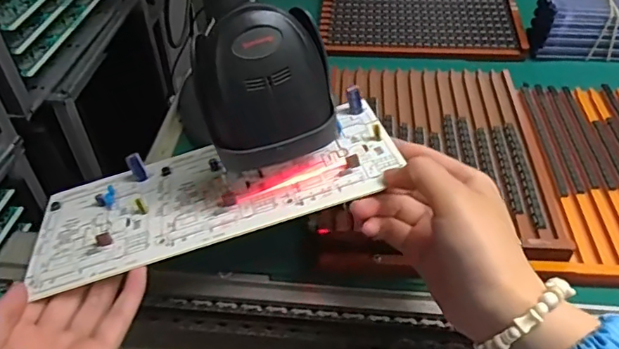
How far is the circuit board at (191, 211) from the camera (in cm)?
37.2
